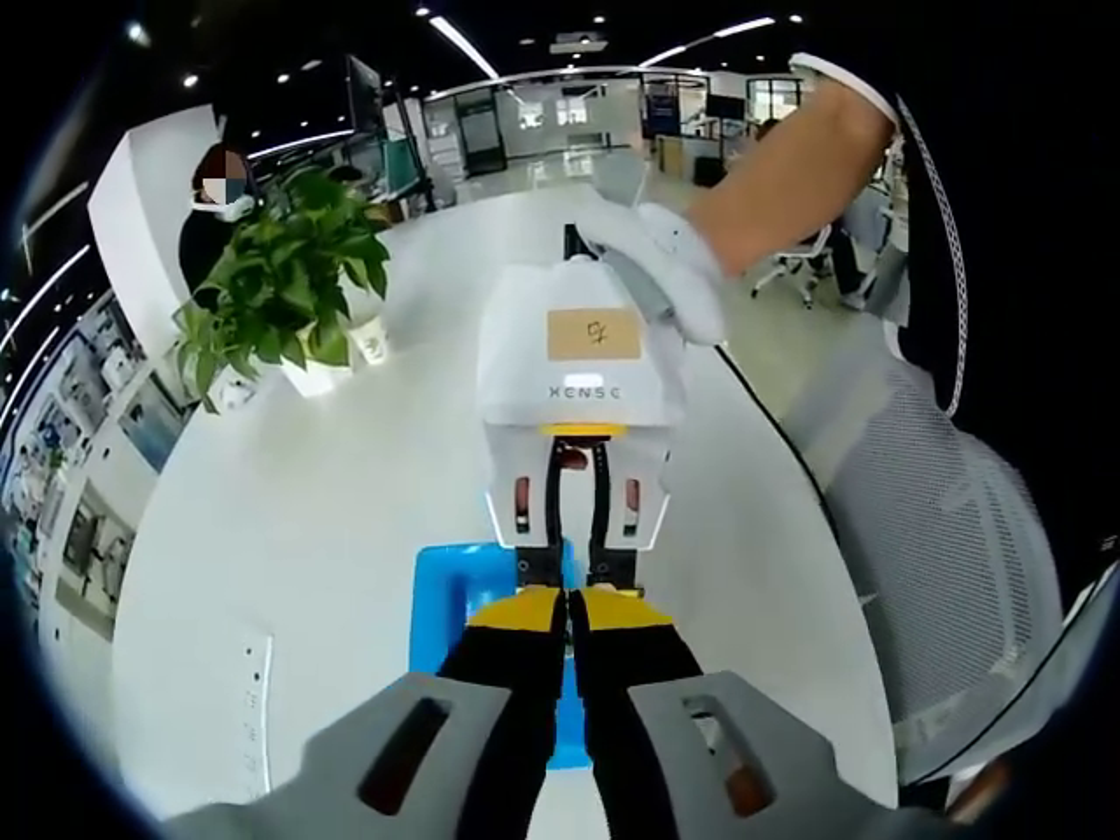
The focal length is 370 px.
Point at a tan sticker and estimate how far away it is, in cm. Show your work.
Location: (581, 333)
Endpoints: (548, 334), (639, 334)
Span in the image = 639 - 548 = 91 px
Actual span ≈ 2.5 cm
Depth = focal length × actual span / span in the image = 370 × 2.5 / 91 = 10.2 cm
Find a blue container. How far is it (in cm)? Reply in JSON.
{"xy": [461, 578], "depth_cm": 28.8}
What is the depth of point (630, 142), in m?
4.382
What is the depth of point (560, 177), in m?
3.613
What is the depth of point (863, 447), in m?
0.275
